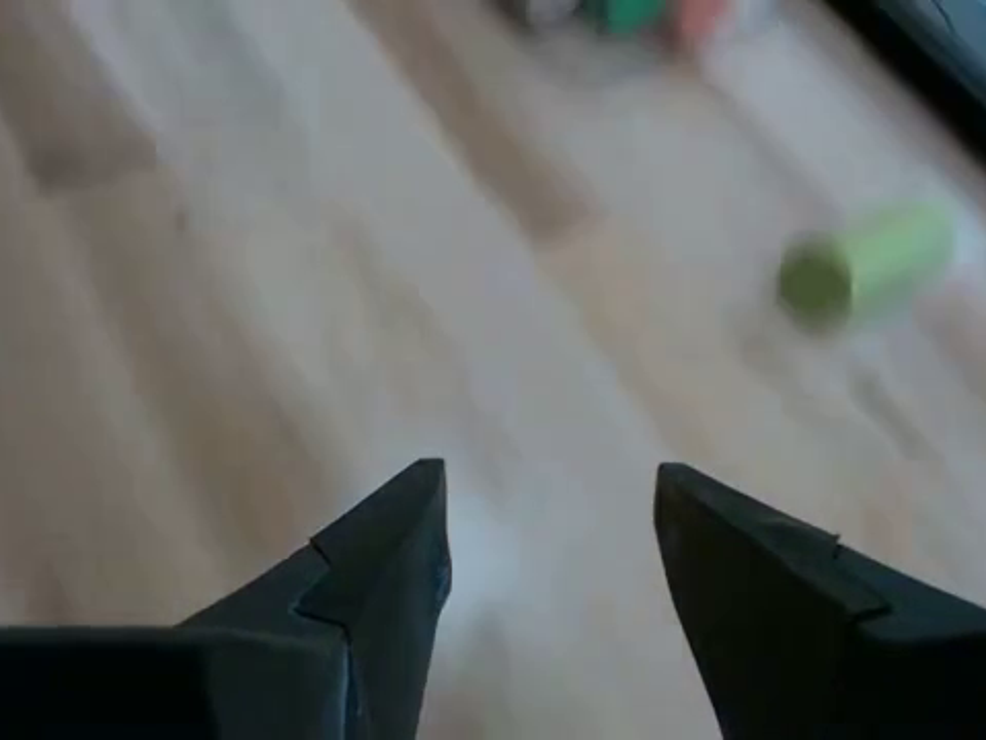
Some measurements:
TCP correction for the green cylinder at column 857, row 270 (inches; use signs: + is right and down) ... [4.7, -0.3]
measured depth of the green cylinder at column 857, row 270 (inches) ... 9.4
